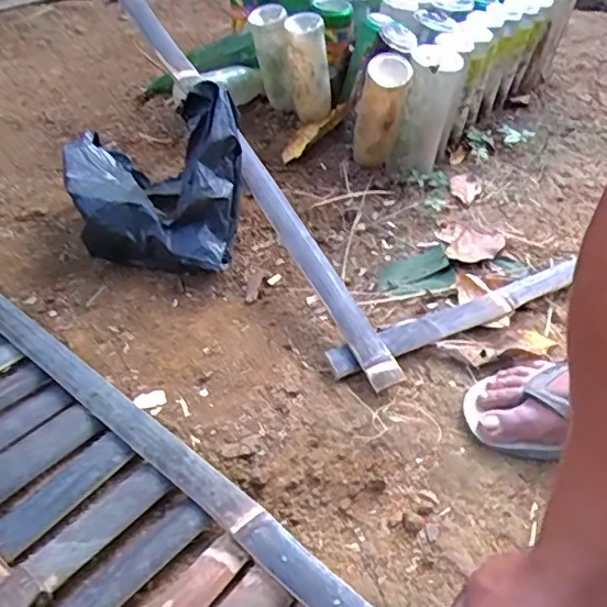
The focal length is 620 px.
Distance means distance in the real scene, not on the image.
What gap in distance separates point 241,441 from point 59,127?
2.294ft

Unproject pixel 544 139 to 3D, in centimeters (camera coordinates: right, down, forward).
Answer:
(42.7, -29.1, 109.5)

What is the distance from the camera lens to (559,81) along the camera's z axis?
1333 millimetres

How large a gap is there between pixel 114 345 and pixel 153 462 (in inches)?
7.09

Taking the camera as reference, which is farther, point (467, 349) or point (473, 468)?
point (467, 349)

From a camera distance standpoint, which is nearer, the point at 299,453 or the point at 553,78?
the point at 299,453

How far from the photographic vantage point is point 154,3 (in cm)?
160.4

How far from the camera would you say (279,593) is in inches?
18.66

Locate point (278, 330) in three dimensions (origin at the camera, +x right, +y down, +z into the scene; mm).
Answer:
(-28, 30, 697)

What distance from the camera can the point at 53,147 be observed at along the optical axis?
100.1 cm

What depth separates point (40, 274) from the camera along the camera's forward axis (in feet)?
2.463

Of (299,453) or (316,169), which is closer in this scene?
(299,453)

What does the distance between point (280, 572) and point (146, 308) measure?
35.0 cm

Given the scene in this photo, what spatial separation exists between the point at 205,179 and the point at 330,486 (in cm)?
37.2

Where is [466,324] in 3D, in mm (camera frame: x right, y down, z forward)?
(188, 25, 712)

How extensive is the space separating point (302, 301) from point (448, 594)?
0.360 meters

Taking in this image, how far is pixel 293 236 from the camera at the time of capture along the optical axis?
2.396 ft

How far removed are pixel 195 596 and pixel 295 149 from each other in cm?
67.8

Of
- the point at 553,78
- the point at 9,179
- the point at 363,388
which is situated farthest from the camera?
the point at 553,78

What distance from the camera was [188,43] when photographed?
1.475 metres

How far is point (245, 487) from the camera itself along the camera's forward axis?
21.78 inches

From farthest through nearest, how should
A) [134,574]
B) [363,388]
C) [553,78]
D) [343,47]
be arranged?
[553,78]
[343,47]
[363,388]
[134,574]

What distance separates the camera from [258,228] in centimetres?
85.4
